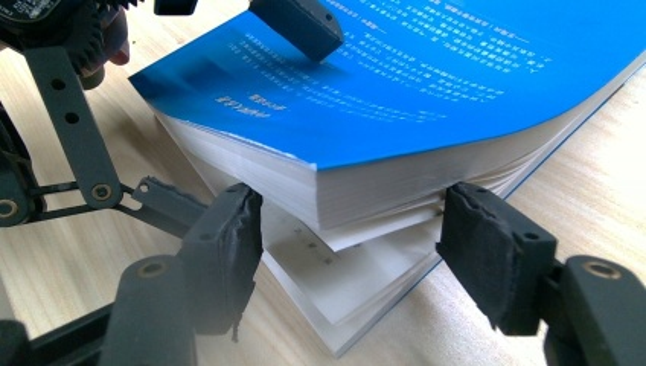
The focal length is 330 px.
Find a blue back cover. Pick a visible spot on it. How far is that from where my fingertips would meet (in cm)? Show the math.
Where the fingertips would meet: pixel (348, 201), depth ≈ 11.2 cm
Blue back cover: pixel (450, 72), depth ≈ 14.3 cm
Forward = object depth - fingertip depth = 14.3 - 11.2 = 3.1 cm
Right of the fingertips ≈ 4.7 cm
Down from the fingertips ≈ -5.4 cm
Distance = sqrt(forward^2 + right^2 + down^2) = sqrt(3.1^2 + 4.7^2 + (-5.4)^2) = 7.8 cm
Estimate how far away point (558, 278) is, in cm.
6.7
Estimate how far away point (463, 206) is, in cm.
8.5
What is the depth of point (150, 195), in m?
0.116
